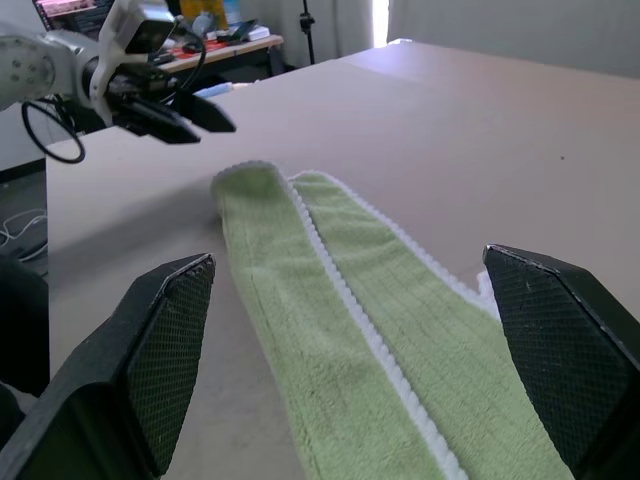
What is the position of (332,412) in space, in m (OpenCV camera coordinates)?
(0.009, 0.090, 0.204)

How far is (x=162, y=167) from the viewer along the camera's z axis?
49.1 centimetres

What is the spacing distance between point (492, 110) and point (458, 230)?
27.5 cm

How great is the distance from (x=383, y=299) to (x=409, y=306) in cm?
1.8

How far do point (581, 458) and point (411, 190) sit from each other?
32.6 cm

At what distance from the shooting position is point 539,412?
7.7 cm

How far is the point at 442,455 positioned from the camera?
0.576ft

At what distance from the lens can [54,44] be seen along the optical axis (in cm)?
35.2

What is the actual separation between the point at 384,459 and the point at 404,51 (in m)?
0.83

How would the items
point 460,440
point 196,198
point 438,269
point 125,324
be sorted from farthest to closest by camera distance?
point 196,198 → point 438,269 → point 460,440 → point 125,324

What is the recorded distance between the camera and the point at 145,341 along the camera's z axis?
0.06 m

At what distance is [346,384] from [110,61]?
33.3cm

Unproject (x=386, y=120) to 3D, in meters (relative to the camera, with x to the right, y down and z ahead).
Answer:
(0.096, -0.160, 0.530)

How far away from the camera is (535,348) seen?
0.08 meters

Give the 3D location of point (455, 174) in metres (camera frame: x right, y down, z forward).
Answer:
(0.139, -0.064, 0.390)

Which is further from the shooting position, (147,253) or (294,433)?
(147,253)

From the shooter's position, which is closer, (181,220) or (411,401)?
(411,401)

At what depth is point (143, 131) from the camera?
37.6 cm

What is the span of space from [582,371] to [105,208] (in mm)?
455

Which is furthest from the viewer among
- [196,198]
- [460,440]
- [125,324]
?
[196,198]

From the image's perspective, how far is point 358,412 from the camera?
0.20 metres

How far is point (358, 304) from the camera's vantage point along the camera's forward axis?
0.26 meters

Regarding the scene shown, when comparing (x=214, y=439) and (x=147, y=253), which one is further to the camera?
(x=147, y=253)
